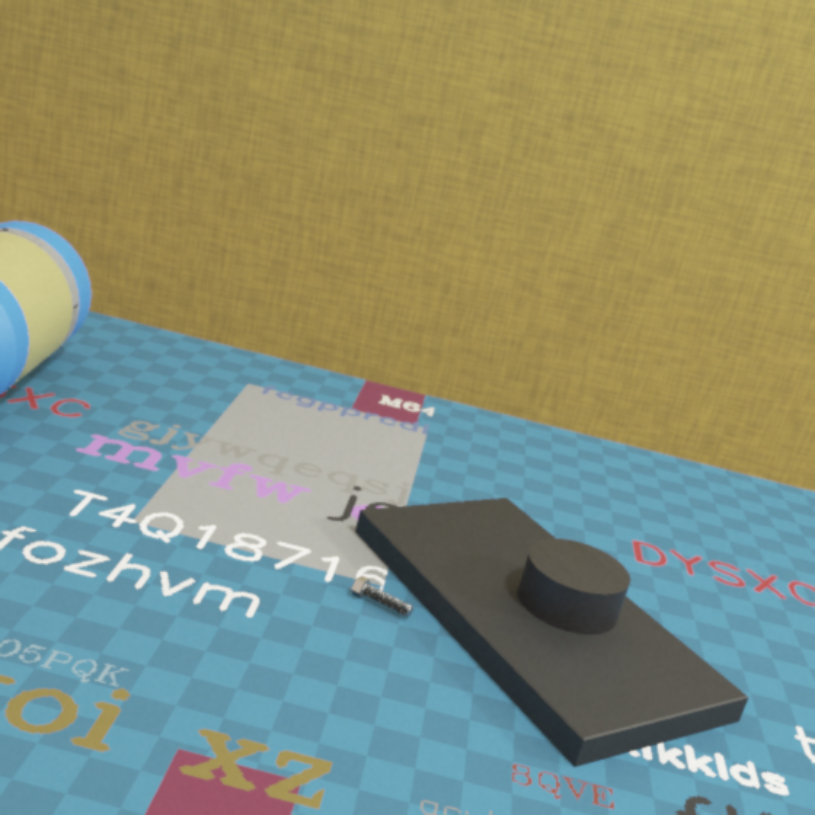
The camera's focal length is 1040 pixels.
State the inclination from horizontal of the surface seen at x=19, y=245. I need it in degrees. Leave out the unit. 16
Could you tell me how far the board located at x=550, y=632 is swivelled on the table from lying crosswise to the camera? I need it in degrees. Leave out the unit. 59
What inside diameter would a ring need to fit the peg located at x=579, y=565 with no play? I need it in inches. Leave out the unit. 1.3
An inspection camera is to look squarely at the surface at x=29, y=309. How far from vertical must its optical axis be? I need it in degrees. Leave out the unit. 63
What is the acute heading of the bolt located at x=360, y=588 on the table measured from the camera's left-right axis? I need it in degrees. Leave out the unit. 30
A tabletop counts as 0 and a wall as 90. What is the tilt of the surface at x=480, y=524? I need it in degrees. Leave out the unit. 0
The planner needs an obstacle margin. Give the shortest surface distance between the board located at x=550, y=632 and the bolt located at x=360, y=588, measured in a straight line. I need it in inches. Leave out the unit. 0.3
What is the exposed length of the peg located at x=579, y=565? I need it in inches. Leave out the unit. 0.6
